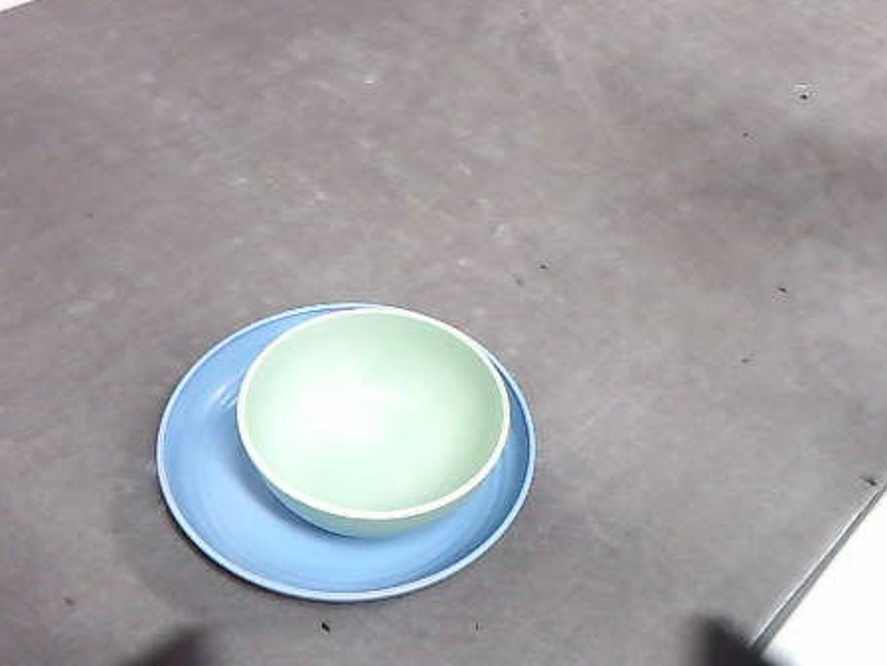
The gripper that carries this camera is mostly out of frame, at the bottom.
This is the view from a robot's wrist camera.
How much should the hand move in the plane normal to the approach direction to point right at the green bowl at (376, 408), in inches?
Go 1.8 in to the left and 3.9 in down.
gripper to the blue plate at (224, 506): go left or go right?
Should be left.
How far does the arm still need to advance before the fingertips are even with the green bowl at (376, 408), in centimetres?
38.5 cm forward.
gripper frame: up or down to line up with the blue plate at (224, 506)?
Go down.
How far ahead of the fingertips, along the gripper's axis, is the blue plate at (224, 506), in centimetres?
Still 32.1 cm.
